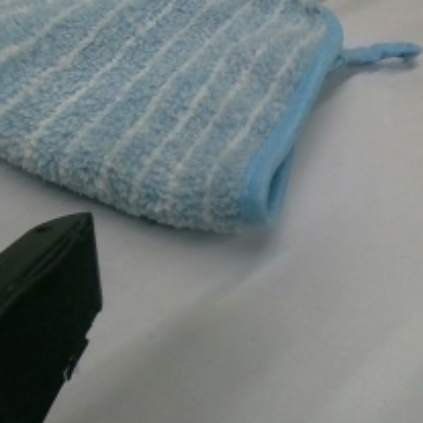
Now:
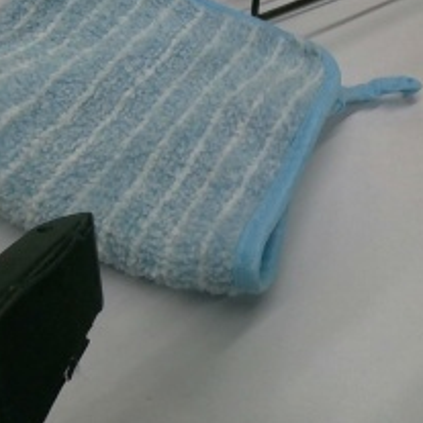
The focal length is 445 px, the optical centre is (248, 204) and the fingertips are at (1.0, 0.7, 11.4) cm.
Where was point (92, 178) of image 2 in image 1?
[93, 118]
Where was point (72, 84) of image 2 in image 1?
[72, 29]
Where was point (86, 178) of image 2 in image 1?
[87, 117]
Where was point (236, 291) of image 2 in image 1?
[242, 226]
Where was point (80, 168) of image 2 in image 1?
[81, 108]
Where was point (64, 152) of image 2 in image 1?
[64, 93]
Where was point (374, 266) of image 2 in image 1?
[379, 215]
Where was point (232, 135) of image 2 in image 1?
[236, 81]
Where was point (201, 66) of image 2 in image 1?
[203, 20]
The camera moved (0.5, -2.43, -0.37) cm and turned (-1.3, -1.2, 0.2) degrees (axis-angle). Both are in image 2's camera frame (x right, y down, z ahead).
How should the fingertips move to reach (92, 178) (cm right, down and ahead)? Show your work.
In image 1: (93, 118)
Lens distortion: small
Corrected for the turn = (93, 118) rotated by (1.3, 1.2, -0.2) degrees = (102, 109)
Parallax in y = 109 - 178 = -69 px
Pixels from centre = 109 - 204 = -95 px
Depth = (focal length * move down - pixels from centre * move ahead) / parallax = (445 * (-2.43) - (-95) * (-0.37)) / (-69) = (-1081.35 - 35.15) / (-69) = -1116.5 / (-69) = 16.2 cm
Right of the camera = (x - centre x) * depth / focal length = (92 - 248) * 16.2 / 445 = -5.7 cm
Down from the camera = (y - centre y) * depth / focal length = (178 - 204) * 16.2 / 445 = -0.9 cm
Offset = (right, down, depth) - fingertips = (-5.7, -0.9, 16.2) - (1.0, 0.7, 11.4) = (-6.7, -1.6, 4.8) cm
Between the fingers? no
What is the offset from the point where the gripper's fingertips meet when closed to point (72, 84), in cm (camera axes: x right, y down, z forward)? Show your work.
In image 1: (72, 29)
Lens distortion: small
Corrected for the turn = (72, 29) rotated by (1.3, 1.2, -0.2) degrees = (81, 19)
Parallax in y = 19 - 84 = -65 px
Pixels from centre = 19 - 204 = -185 px
Depth = (focal length * move down - pixels from centre * move ahead) / parallax = (445 * (-2.43) - (-185) * (-0.37)) / (-65) = (-1081.35 - 68.45) / (-65) = -1149.8 / (-65) = 17.7 cm
Right of the camera = (x - centre x) * depth / focal length = (72 - 248) * 17.7 / 445 = -7.0 cm
Down from the camera = (y - centre y) * depth / focal length = (84 - 204) * 17.7 / 445 = -4.8 cm
Offset = (right, down, depth) - fingertips = (-7.0, -4.8, 17.7) - (1.0, 0.7, 11.4) = (-8.0, -5.5, 6.3) cm
Between the fingers? no
